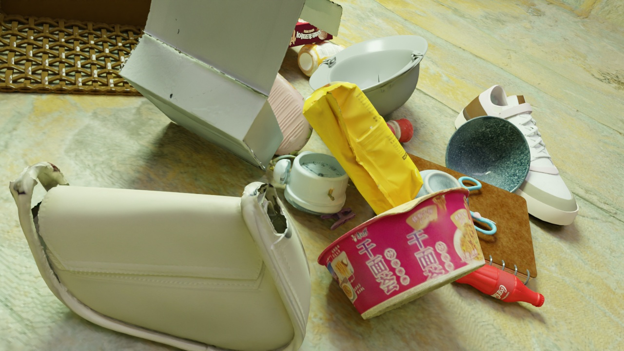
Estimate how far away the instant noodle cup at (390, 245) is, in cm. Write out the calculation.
Edges: (317, 262), (468, 191)
Physical span parallel to the image plane ≈ 17.6 cm
Apparent span = √((468 - 317)² + (262 - 191)²) = 167 px
Focal length ≈ 450 px
Depth = focal length × physical span / apparent span = 450 × 17.6 / 167 = 47.4 cm
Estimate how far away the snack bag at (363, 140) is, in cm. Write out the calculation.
Edges: (320, 87), (405, 202)
Physical span parallel to the image plane ≈ 17.8 cm
Apparent span = √((405 - 320)² + (202 - 87)²) = 143 px
Depth = focal length × physical span / apparent span = 450 × 17.8 / 143 = 56.0 cm
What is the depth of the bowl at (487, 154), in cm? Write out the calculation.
Edges: (449, 139), (529, 170)
Physical span parallel to the image plane ≈ 14.2 cm
Apparent span = √((529 - 449)² + (170 - 139)²) = 86 px
Depth = focal length × physical span / apparent span = 450 × 14.2 / 86 = 74.3 cm
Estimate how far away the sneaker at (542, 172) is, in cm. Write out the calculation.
Edges: (476, 97), (576, 214)
Physical span parallel to the image plane ≈ 26.8 cm
Apparent span = √((576 - 476)² + (214 - 97)²) = 154 px
Depth = focal length × physical span / apparent span = 450 × 26.8 / 154 = 78.3 cm
